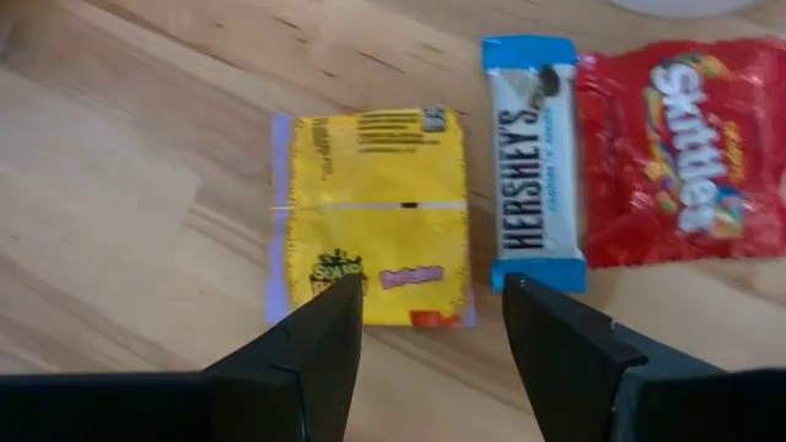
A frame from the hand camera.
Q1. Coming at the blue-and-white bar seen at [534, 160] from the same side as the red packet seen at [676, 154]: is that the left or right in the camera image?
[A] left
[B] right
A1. [B] right

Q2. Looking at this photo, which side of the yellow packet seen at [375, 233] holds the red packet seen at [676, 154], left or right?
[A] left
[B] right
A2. [B] right

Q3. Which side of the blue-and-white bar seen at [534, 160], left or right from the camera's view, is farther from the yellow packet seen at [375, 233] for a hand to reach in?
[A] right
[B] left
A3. [A] right

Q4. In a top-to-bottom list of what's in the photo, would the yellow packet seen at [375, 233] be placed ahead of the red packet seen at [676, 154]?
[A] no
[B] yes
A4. [A] no

